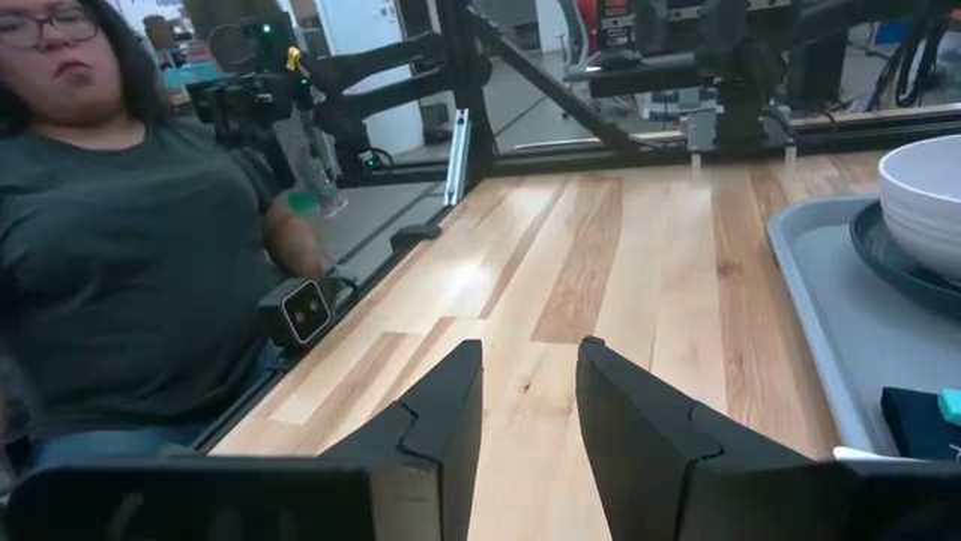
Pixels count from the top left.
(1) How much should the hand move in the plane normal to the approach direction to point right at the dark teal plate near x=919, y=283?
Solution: Move the gripper 25.0 centimeters right and 5.2 centimeters down.
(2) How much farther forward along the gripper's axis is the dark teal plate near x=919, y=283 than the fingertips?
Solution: About 17.5 centimeters.
